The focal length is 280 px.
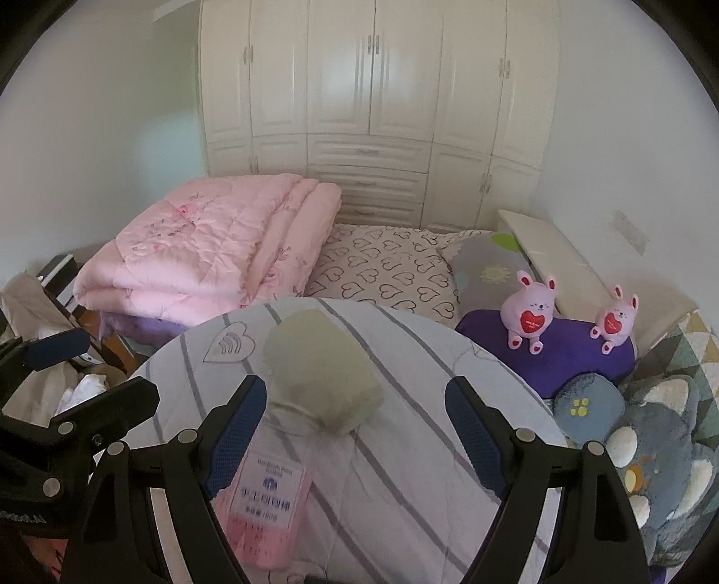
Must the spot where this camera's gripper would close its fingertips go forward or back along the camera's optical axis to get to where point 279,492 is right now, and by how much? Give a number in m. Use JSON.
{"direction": "forward", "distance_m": 0.021}

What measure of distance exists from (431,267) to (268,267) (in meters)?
0.688

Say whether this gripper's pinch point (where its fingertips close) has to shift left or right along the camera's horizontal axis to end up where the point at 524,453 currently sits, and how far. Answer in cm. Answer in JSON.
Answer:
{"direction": "right", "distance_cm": 4.8}

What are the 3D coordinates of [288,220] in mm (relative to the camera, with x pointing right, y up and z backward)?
(-250, 334, -1005)

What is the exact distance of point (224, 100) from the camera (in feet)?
4.357

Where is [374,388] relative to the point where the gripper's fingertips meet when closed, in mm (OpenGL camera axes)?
(16, -29, -92)

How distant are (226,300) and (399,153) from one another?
4.534ft

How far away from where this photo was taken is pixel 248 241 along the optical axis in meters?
0.826

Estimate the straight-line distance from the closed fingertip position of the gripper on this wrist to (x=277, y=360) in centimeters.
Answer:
12.2

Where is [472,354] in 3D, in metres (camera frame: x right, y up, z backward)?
(0.144, -0.055, -0.312)

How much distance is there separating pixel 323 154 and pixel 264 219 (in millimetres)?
922

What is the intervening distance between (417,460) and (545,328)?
441 mm

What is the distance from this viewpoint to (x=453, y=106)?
1.244 m

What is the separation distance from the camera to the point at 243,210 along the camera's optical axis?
3.189ft

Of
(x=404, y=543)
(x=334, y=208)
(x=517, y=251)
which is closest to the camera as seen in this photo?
(x=404, y=543)

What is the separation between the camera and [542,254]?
1008 mm

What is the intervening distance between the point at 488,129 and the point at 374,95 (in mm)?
720

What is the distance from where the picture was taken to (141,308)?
725 mm

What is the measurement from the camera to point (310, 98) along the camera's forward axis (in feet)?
4.356

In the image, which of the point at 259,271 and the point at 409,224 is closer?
the point at 259,271

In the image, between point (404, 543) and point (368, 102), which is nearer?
point (404, 543)

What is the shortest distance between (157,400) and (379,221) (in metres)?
1.873

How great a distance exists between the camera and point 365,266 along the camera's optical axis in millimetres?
1165

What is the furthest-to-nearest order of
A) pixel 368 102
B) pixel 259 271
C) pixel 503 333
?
pixel 368 102
pixel 259 271
pixel 503 333

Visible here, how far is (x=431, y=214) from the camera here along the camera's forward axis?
174.4 centimetres

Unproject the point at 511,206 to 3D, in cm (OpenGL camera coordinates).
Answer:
(107.4, 69.4, -158.8)
